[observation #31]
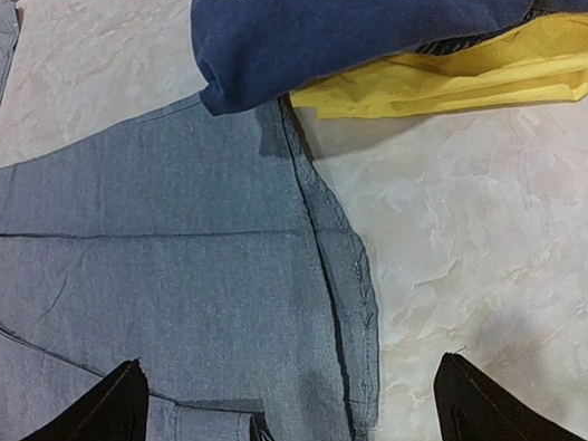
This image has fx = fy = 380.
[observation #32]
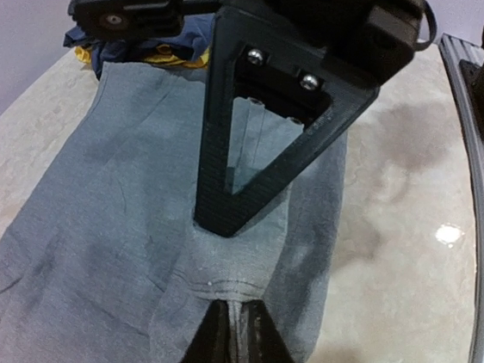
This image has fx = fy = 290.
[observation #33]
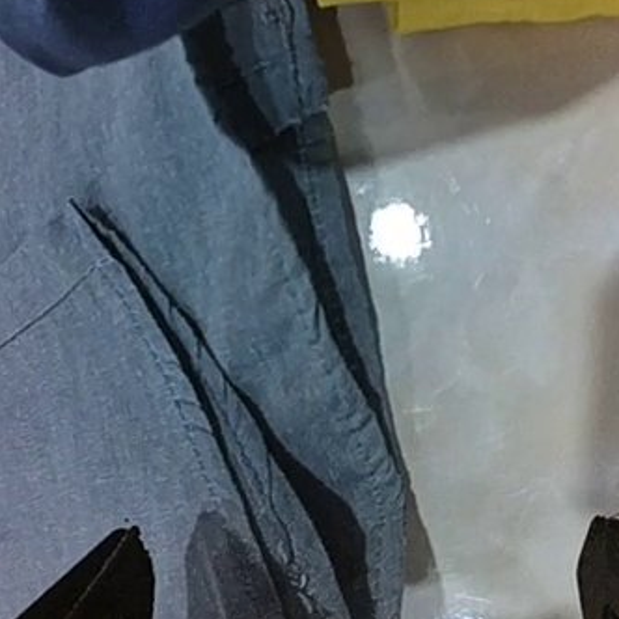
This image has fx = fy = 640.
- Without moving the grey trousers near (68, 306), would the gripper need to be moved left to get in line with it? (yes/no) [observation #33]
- Yes
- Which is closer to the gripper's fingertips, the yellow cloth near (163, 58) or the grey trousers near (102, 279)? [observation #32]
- The grey trousers
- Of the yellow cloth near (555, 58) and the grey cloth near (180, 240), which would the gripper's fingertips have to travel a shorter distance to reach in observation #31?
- The grey cloth
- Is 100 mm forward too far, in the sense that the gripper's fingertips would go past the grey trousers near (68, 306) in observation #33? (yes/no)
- Yes
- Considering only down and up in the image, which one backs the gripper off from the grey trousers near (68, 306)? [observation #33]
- Down
